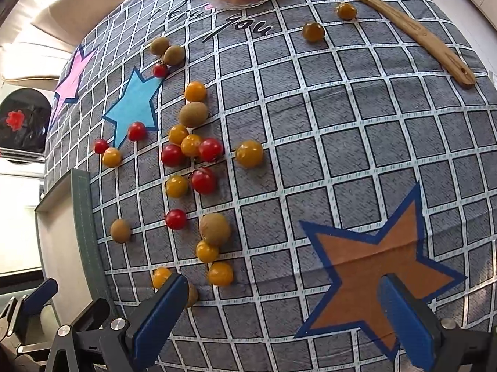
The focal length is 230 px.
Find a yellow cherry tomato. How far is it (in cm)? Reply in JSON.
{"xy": [220, 274], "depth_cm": 18.0}
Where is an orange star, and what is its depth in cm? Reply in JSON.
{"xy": [355, 259], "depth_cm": 17.4}
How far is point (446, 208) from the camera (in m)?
0.159
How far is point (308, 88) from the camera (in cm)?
18.0
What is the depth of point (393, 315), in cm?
8.3
